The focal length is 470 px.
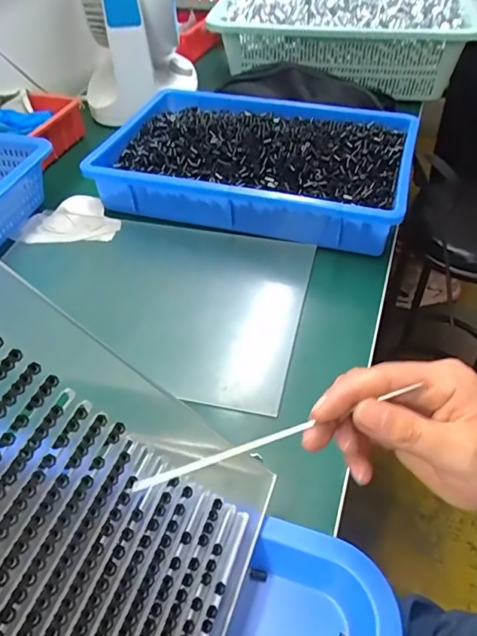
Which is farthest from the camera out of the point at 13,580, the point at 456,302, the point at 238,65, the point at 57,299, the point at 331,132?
the point at 456,302

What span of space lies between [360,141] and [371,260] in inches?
6.53

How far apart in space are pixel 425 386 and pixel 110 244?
0.42 m

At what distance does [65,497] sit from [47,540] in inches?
0.76

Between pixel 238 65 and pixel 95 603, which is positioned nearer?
pixel 95 603

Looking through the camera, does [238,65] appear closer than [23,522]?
No

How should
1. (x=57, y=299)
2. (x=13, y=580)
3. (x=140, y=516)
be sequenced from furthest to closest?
1. (x=57, y=299)
2. (x=140, y=516)
3. (x=13, y=580)

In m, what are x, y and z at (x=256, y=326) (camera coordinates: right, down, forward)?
(0.022, 0.010, 0.548)

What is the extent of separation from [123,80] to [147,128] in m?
0.15

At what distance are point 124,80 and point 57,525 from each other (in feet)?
2.27

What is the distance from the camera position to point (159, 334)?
540mm

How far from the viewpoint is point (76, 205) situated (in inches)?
23.64

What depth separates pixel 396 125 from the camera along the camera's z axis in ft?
2.03

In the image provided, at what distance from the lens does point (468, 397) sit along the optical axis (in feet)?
0.75

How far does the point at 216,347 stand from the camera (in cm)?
54.6

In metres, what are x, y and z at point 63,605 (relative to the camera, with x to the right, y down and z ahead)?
(-0.076, 0.126, 0.208)

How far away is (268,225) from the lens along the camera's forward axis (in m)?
0.54

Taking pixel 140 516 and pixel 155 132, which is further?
pixel 155 132

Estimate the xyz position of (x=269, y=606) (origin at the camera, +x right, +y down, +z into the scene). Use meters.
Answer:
(0.020, 0.180, 0.291)

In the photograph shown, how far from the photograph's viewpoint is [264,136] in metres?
0.57

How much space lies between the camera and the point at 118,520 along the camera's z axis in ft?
0.77

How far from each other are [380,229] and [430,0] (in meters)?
0.61

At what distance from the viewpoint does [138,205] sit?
0.58m
